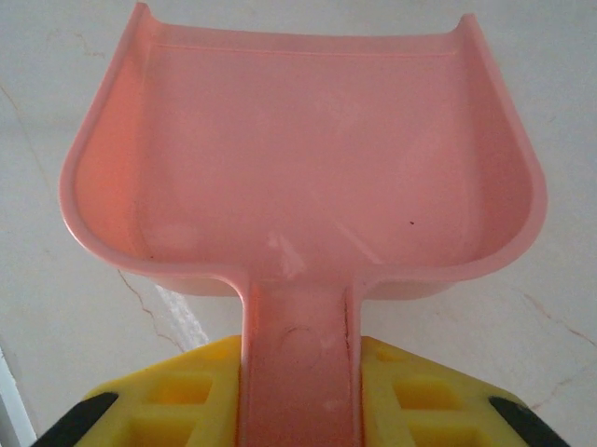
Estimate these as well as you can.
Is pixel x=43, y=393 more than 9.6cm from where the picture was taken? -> Yep
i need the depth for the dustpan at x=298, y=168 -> 14cm
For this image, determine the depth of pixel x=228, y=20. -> 19cm
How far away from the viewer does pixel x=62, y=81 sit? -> 19cm
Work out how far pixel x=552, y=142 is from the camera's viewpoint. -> 16cm
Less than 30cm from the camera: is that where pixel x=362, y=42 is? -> Yep
